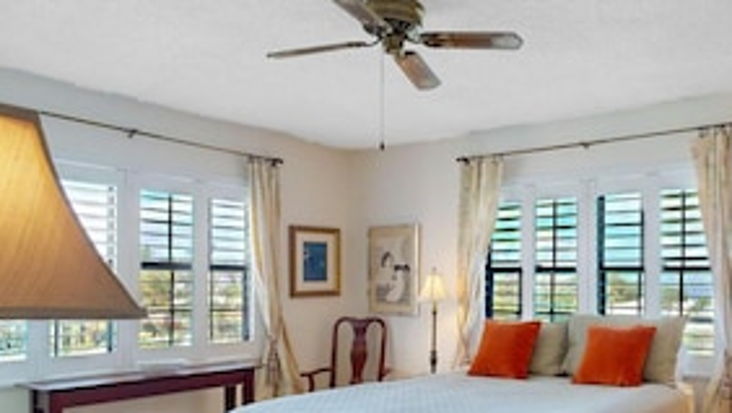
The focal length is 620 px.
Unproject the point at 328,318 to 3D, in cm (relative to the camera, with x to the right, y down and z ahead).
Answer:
(-25, 96, 542)

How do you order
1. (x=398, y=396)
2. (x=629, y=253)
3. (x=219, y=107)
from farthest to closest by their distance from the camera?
(x=219, y=107)
(x=629, y=253)
(x=398, y=396)

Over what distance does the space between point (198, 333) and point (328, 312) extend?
3.58ft

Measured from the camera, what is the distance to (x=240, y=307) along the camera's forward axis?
4.95 meters

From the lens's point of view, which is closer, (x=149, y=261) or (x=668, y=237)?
(x=668, y=237)

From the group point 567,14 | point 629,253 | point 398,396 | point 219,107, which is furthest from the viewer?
point 219,107

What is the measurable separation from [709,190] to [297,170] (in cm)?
321

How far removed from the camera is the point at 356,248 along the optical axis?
18.3ft

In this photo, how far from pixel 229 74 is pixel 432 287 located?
6.14 feet

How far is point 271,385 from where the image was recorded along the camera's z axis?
4.85 m

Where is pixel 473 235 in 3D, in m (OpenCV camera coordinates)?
(0.83, 0.22, 4.60)

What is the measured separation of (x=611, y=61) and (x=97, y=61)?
2.65m

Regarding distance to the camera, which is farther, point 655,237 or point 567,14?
point 655,237

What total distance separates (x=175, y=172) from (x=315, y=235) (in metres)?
1.17

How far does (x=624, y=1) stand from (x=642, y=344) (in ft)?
6.11

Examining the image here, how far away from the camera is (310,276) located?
17.5 feet

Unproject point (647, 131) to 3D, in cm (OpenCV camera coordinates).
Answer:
(182, -50, 377)

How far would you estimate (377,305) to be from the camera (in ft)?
17.6

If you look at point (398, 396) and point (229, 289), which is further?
point (229, 289)

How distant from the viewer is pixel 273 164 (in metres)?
5.08

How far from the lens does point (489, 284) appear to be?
4591 millimetres

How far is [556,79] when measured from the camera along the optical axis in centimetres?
342

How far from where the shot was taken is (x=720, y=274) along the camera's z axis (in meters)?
3.22
